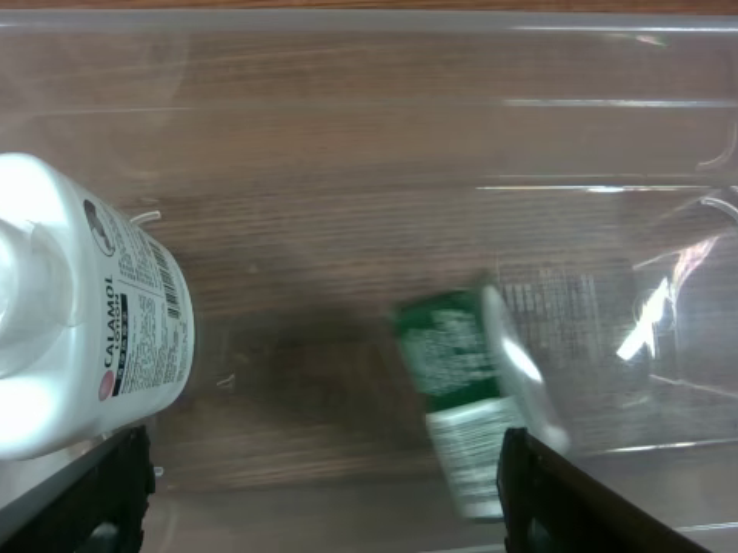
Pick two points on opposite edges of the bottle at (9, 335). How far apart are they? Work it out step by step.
Actual size ≈ 6.0 cm
Edge pixels: (2, 458), (20, 153)
Apparent size = √((20 - 2)² + (458 - 153)²) = 306 px
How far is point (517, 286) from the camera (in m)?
0.21
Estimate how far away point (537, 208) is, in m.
0.21
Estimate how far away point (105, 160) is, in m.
0.20
